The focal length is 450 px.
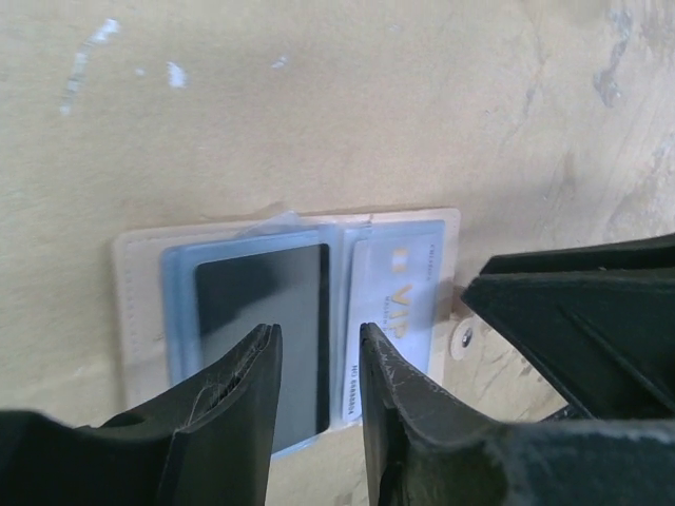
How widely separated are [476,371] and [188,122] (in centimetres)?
22.0

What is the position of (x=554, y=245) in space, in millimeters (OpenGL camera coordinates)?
(142, 5, -294)

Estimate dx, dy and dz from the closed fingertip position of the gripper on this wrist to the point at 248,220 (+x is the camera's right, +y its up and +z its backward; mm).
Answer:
(-27, 38, -19)

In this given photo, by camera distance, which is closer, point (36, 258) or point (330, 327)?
point (36, 258)

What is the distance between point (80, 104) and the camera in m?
0.13

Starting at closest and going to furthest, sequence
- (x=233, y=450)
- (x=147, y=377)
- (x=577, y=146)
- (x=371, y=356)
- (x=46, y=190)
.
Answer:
(x=233, y=450), (x=371, y=356), (x=46, y=190), (x=147, y=377), (x=577, y=146)

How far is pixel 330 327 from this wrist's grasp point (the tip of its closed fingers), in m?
0.05

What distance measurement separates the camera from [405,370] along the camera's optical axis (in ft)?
0.33

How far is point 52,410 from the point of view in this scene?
0.473 ft

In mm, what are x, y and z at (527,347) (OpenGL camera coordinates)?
(72, -36, -170)

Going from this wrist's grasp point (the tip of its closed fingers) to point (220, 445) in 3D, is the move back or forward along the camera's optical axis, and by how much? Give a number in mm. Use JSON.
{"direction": "back", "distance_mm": 76}

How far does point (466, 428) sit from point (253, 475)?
0.05m

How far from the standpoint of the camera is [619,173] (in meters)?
0.32

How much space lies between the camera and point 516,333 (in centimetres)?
17.1

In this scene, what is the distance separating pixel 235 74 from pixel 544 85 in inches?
7.12

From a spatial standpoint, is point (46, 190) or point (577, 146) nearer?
point (46, 190)

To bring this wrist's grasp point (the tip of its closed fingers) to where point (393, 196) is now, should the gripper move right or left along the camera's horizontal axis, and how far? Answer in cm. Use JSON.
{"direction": "right", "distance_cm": 3.1}

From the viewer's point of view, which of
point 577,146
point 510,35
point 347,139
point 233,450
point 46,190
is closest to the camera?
point 233,450

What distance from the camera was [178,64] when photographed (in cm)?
14.2

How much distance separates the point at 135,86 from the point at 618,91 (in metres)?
0.30

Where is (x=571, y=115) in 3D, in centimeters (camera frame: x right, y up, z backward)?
(14.1, 8.3, -27.0)

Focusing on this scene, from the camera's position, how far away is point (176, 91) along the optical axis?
0.14m

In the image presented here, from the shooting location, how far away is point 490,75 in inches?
8.75

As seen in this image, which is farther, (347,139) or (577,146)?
(577,146)

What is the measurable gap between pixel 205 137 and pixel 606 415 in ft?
0.56

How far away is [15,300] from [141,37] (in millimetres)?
86

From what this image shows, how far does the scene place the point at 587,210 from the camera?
30.9cm
